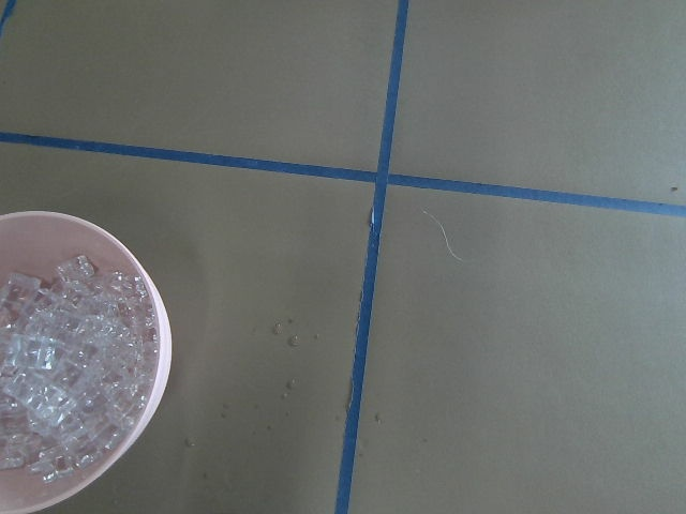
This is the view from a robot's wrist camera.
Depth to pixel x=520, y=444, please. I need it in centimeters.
40.0 centimetres
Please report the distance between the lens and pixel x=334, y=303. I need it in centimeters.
43.0 centimetres
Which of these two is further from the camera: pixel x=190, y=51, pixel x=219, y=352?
pixel x=190, y=51
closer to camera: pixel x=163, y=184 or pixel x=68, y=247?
pixel x=68, y=247
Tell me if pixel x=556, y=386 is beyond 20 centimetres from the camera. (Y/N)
Y
